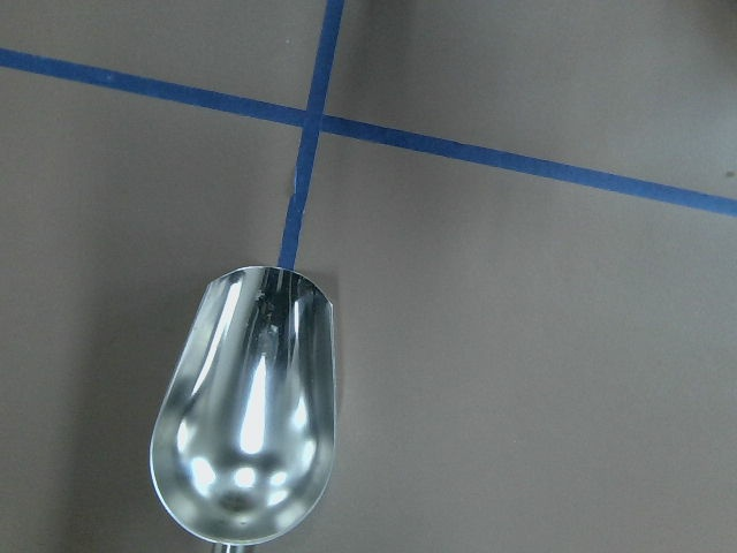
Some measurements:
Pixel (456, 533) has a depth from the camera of 0.34 meters.
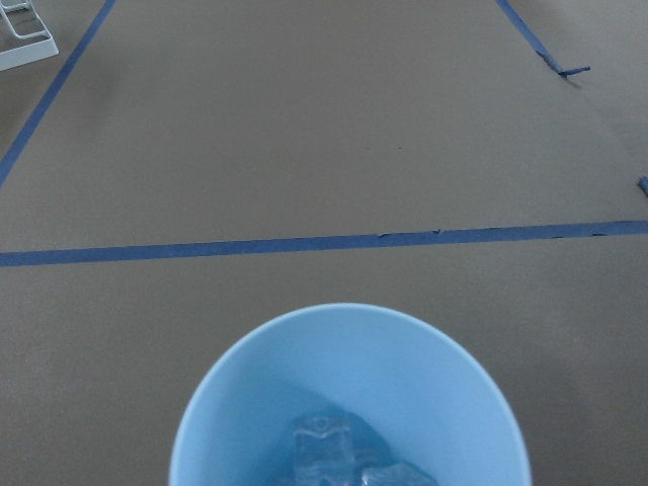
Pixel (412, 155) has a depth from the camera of 0.31 meters.
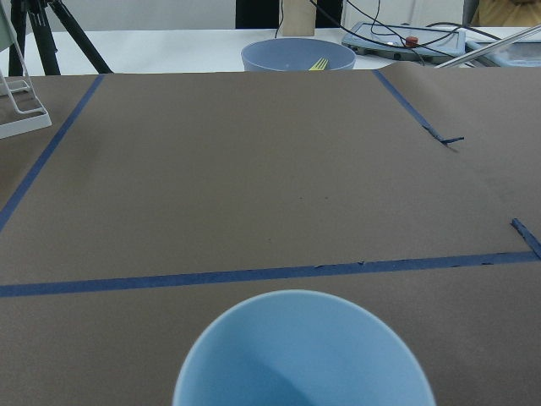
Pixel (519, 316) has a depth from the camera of 0.24 meters.
